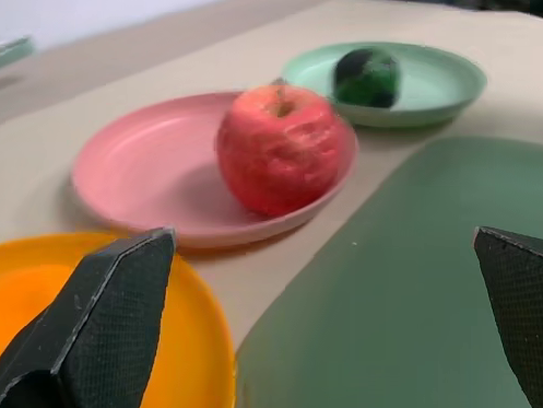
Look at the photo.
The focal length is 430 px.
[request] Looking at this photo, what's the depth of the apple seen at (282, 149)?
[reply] About 23.6cm.
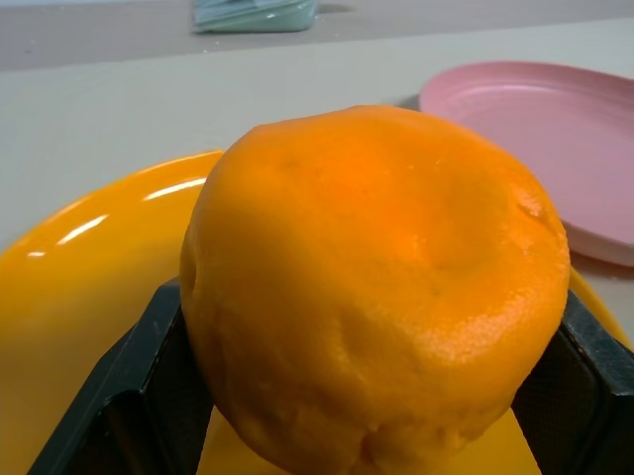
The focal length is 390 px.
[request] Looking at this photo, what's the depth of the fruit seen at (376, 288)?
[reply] About 5.4cm.
